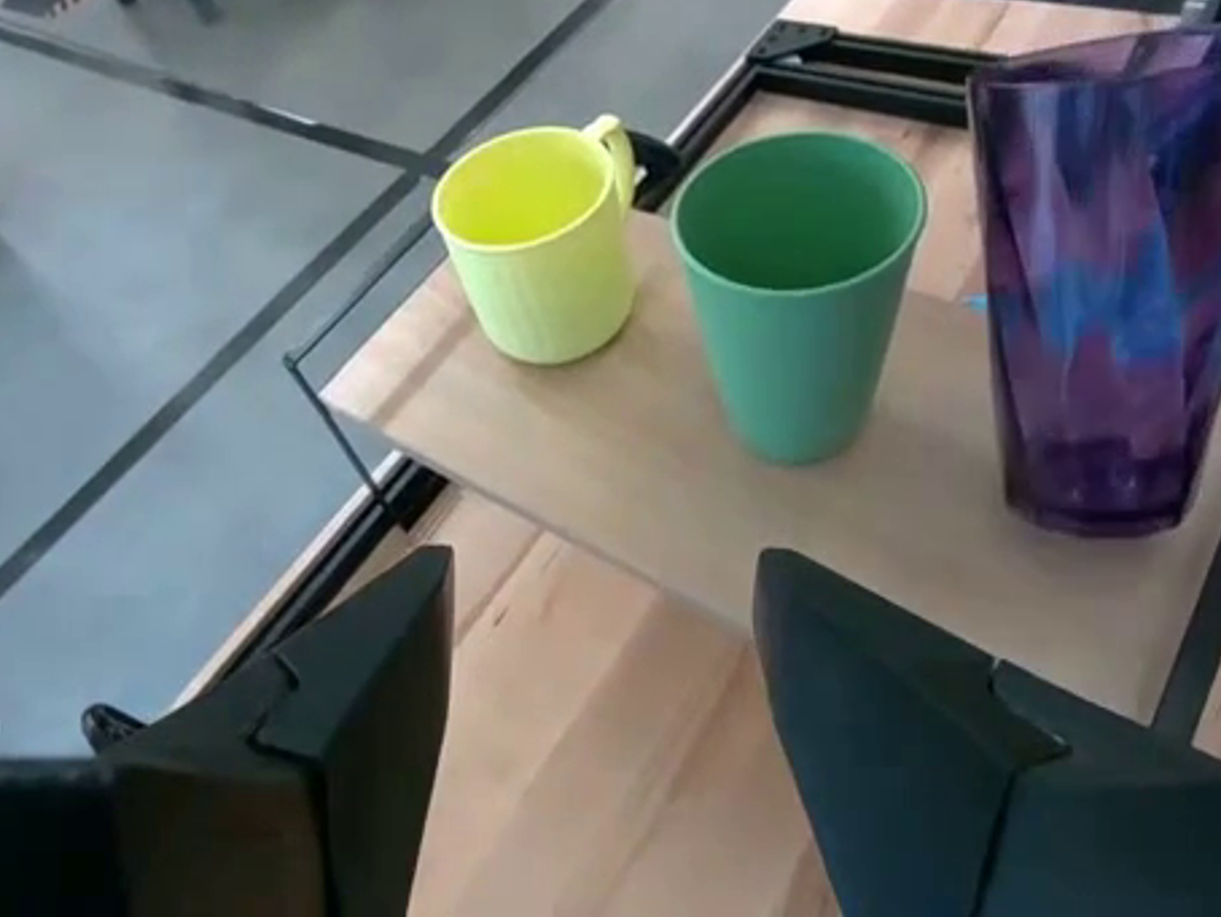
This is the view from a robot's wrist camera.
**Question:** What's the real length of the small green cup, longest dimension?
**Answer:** About 125 mm

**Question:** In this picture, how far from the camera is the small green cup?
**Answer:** About 342 mm

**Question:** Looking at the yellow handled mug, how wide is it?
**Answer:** About 79 mm

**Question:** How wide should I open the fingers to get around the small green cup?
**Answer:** About 78 mm

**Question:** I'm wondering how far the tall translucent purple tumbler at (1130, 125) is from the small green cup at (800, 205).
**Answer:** About 125 mm

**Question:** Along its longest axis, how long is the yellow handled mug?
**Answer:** About 114 mm

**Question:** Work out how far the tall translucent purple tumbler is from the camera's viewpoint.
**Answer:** About 231 mm

